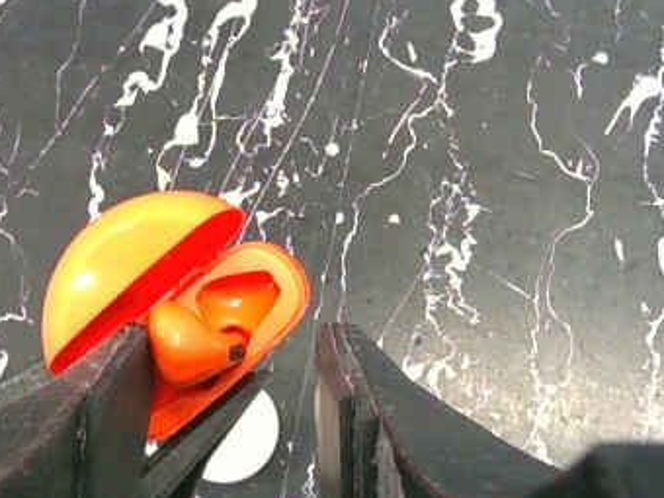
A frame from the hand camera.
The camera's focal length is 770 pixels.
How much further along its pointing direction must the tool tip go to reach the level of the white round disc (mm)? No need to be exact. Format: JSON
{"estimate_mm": 73}
